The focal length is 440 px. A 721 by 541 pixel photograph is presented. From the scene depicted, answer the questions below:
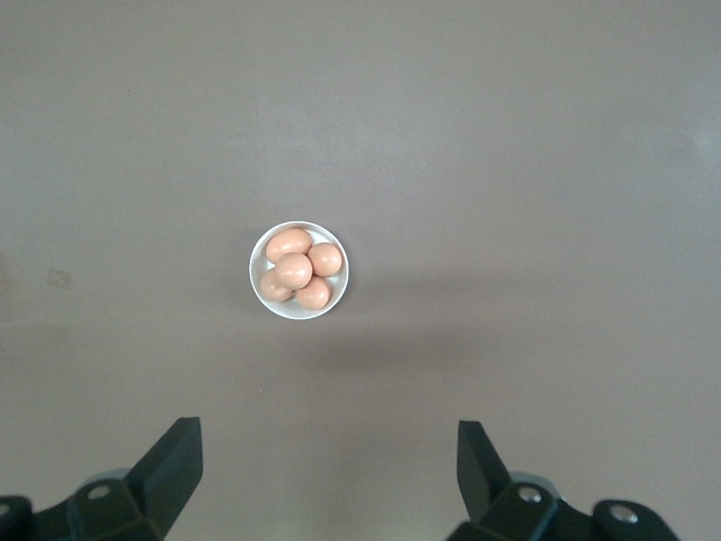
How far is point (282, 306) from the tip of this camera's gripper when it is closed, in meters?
0.383

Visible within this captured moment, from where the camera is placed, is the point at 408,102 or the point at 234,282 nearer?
the point at 408,102

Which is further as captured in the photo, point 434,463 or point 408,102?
point 434,463

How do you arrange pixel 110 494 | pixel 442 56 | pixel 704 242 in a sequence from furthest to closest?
pixel 704 242
pixel 442 56
pixel 110 494

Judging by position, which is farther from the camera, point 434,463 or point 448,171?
point 434,463

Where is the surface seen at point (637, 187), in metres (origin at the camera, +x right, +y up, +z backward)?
(0.348, 0.108, -0.550)

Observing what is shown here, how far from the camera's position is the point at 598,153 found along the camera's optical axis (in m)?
0.543

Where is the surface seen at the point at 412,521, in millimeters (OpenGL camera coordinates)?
(71, -358, -623)

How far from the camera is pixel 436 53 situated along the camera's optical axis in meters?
0.525

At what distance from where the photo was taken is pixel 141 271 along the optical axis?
22.41 inches

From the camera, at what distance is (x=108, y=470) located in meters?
0.614

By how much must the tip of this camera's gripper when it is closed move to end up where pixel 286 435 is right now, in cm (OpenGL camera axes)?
(-9.6, -16.7, -44.1)

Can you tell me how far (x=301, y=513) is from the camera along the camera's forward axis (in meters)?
0.622

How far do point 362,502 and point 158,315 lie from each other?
386 millimetres

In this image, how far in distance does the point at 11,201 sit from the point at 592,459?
2.797 feet

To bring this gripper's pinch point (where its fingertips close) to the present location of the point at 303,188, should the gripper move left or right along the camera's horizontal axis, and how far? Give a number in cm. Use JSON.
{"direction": "left", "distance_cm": 6.5}

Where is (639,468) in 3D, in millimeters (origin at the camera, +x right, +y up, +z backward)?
(389, -277, -609)

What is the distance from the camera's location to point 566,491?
61.4 centimetres

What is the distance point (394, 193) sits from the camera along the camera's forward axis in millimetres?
552

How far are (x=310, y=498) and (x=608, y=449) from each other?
427 millimetres

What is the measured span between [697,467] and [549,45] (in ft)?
1.991

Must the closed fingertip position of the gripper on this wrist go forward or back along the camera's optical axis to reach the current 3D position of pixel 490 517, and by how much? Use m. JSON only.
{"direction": "back", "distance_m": 0.066}

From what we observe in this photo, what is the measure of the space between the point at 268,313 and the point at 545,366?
379mm

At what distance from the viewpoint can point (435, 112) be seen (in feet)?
1.759

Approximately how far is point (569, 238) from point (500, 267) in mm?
95

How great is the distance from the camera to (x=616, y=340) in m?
0.582

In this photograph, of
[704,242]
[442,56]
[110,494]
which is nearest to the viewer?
[110,494]
